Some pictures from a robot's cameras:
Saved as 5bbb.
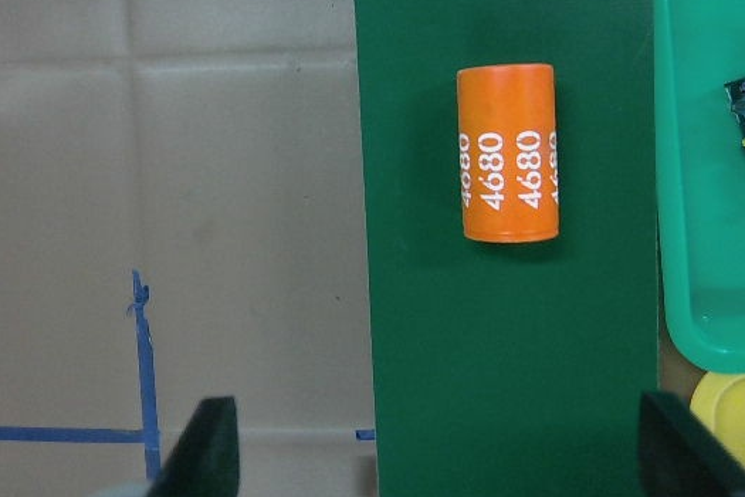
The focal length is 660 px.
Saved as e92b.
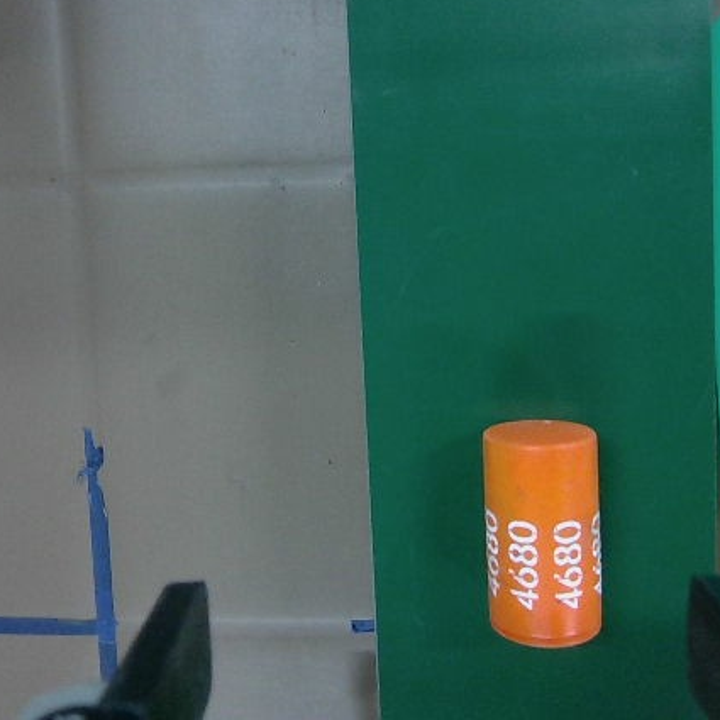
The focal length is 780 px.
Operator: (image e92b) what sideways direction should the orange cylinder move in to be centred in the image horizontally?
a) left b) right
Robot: a
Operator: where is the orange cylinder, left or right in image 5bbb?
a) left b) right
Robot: b
